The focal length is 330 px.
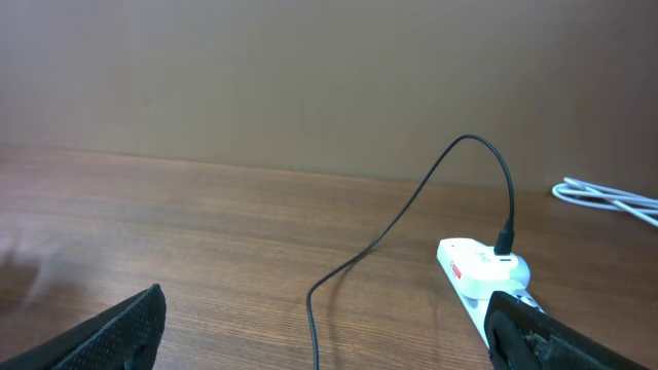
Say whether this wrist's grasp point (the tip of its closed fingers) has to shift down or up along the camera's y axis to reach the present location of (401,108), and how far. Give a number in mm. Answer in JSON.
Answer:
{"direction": "up", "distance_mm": 164}

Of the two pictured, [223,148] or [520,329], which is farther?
[223,148]

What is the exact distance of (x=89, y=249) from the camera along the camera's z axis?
41.0 centimetres

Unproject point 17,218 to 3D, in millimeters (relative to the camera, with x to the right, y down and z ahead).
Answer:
(-435, 48, 467)

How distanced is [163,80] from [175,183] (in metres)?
0.20

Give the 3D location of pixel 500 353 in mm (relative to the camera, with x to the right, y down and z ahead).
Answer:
(46, 45, 87)

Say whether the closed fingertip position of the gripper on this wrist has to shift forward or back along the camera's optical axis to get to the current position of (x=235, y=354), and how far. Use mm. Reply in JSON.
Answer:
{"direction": "forward", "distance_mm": 192}

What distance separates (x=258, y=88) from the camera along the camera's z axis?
0.59m

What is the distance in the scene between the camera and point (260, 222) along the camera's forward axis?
479 millimetres

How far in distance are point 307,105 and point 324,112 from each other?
32mm

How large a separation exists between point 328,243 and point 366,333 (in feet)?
0.48

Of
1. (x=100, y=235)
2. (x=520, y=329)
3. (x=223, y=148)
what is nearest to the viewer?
(x=520, y=329)

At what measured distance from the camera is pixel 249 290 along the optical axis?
0.36 metres

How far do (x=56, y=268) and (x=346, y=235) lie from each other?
1.139ft

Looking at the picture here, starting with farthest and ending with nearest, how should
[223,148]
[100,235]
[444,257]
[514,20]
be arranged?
[223,148] → [514,20] → [100,235] → [444,257]

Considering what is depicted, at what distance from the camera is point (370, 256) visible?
41.7cm

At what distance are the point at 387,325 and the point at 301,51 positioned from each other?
438 millimetres

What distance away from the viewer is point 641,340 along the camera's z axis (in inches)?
12.31

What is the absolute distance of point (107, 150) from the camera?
0.70m

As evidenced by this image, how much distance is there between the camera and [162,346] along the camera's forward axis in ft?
0.95

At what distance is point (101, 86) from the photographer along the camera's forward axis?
0.64m

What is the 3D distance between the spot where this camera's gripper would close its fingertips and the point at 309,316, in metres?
0.25

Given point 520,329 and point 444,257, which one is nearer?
point 520,329

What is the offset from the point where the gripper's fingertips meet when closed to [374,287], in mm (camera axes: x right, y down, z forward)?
(54, 79, 273)

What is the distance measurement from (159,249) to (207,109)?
0.31 m

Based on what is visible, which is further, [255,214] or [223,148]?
[223,148]

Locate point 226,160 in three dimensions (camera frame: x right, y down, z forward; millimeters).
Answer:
(-198, -47, 667)
